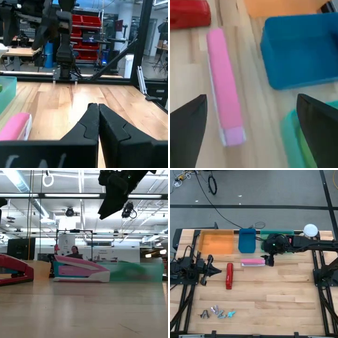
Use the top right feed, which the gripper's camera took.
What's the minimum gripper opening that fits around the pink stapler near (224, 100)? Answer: 3.5 cm
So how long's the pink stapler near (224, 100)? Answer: 17.9 cm
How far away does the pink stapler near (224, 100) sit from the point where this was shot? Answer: 25.7 cm
